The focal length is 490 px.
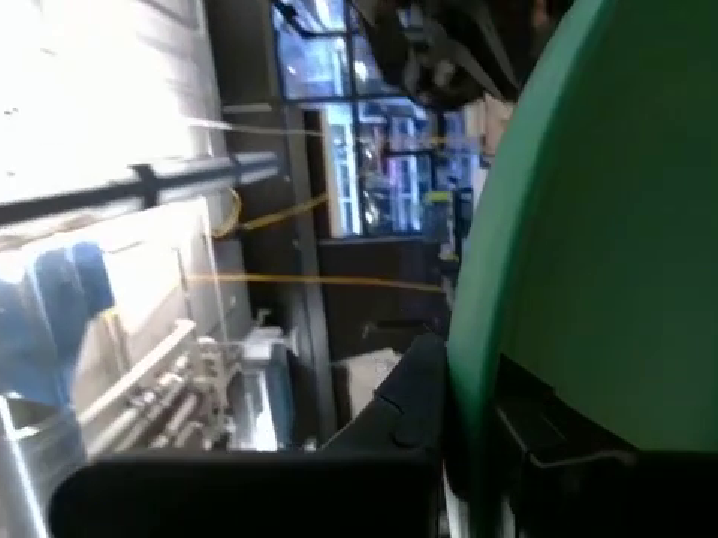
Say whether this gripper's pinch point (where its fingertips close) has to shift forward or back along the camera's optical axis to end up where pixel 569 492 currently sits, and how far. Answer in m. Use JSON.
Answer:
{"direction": "back", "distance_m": 0.063}

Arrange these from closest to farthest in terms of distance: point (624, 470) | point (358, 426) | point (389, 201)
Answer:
point (624, 470), point (358, 426), point (389, 201)

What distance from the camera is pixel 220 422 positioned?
4.10m

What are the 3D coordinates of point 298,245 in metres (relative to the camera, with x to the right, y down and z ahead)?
(-0.543, -0.211, 4.528)

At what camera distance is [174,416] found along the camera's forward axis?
3538 mm

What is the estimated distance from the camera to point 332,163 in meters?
4.21

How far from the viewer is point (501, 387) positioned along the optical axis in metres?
0.07

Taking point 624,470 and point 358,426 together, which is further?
point 358,426

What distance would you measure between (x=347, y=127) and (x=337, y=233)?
92.4cm

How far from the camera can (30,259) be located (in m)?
1.90

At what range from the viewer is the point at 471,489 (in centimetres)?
7.5

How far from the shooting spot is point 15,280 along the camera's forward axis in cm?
183.3

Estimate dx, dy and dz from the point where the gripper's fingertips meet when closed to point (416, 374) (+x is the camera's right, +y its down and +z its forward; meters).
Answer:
(-0.011, -0.002, -0.026)

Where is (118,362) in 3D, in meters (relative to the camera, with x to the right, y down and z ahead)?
(-1.463, 0.575, 3.098)

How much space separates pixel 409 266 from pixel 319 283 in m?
0.87

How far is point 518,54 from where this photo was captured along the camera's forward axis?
323 mm

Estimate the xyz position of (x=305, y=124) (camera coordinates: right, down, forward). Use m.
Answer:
(-0.444, -1.236, 4.220)

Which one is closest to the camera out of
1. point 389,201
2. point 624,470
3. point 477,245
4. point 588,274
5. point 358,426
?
point 624,470

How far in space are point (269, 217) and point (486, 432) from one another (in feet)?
14.95

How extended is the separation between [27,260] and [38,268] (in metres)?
0.05

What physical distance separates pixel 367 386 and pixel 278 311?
3.681 feet

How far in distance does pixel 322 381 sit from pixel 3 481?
3084 millimetres

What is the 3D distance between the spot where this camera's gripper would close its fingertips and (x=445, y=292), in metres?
4.20

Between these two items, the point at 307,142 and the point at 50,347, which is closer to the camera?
the point at 50,347

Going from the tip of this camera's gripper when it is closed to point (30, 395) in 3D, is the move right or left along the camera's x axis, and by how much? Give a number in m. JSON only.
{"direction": "left", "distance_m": 1.215}

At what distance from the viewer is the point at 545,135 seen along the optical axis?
7.5cm
